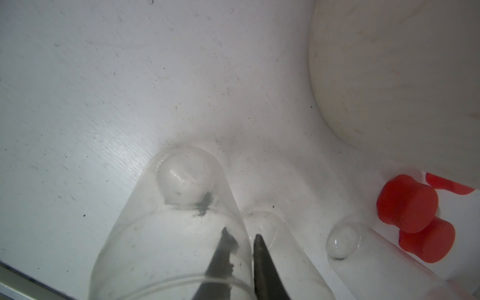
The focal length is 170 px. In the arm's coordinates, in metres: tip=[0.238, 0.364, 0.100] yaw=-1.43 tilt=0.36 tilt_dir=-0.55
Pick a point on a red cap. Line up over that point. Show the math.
Red cap: pixel (407, 201)
Going straight down, the gripper lands at: (223, 183)
Offset right in the picture ≈ 0.229 m
Offset up in the picture ≈ -0.031 m
Picture right, in the arm's axes = (cos(yaw), sin(yaw)) = (cos(-1.43), sin(-1.43)) = (0.140, -0.990)
Picture up, in the arm's axes = (-sin(yaw), cos(yaw)) = (0.990, 0.140)
Move = offset right × picture right + offset up × picture up = 0.229 × (0.140, -0.990) + (-0.031) × (0.990, 0.140) = (0.001, -0.231) m
New position = tip + move = (0.238, 0.364) + (0.001, -0.231) = (0.239, 0.133) m
Length of the move = √(0.001² + (-0.231)²) = 0.231 m
Lined up to begin with (within 0.02 m)? 0.231 ≥ 0.02, so no
